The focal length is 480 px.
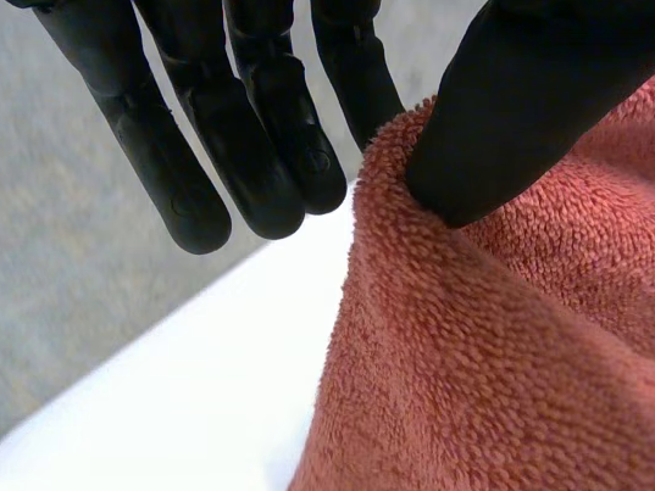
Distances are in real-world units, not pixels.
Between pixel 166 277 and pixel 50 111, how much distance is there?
243 mm

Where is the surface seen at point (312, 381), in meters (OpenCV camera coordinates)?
(-0.011, 0.103, 0.361)

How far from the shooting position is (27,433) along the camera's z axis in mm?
570

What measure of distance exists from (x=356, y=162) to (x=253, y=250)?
0.202 metres

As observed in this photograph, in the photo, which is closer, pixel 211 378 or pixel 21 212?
pixel 211 378

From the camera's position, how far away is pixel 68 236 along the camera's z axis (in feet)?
1.923

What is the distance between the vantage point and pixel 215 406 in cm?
40.3

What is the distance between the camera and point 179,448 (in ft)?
1.238

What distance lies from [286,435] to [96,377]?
38.1 centimetres

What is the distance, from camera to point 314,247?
0.578 metres

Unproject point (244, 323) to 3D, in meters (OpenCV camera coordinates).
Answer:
(-0.087, 0.082, 0.504)

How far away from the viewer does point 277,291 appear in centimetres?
52.8

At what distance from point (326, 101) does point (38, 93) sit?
0.359 m

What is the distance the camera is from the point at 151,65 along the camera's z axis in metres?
0.583

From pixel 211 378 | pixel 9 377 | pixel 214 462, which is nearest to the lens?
pixel 214 462

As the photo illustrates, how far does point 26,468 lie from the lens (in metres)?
0.494

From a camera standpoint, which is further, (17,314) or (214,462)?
(17,314)

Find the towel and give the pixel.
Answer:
(520, 350)
